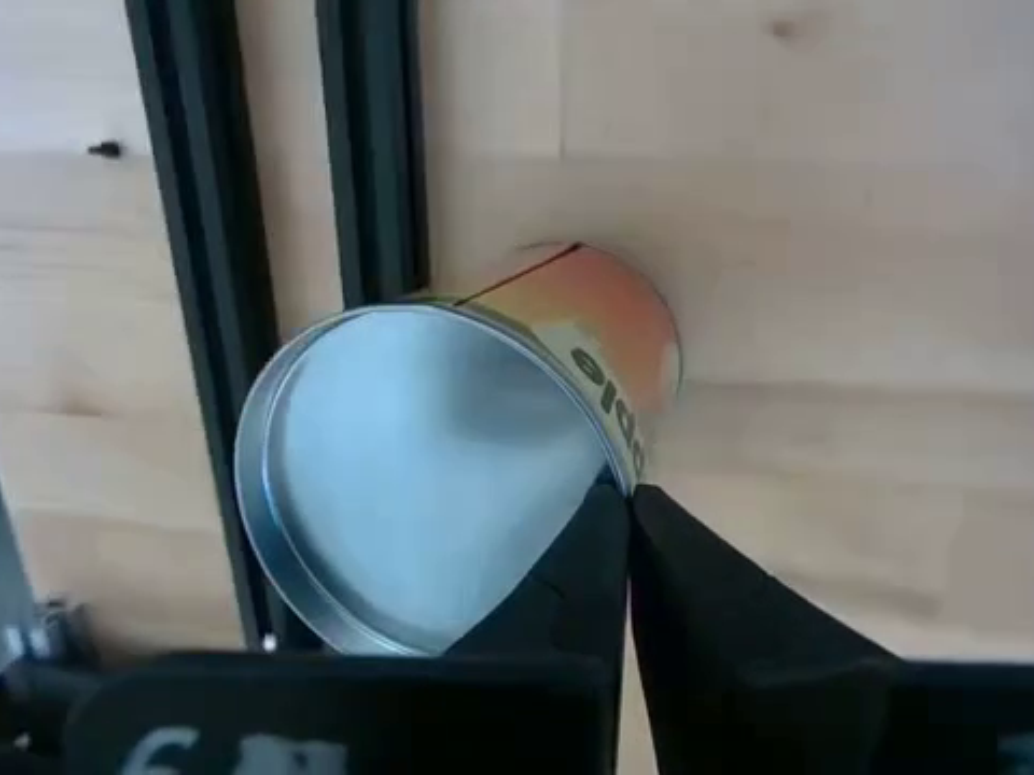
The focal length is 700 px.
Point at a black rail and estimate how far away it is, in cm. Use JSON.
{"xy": [378, 151], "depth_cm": 19.1}
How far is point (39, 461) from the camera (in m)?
0.273
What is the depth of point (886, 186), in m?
0.184
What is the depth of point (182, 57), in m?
0.191
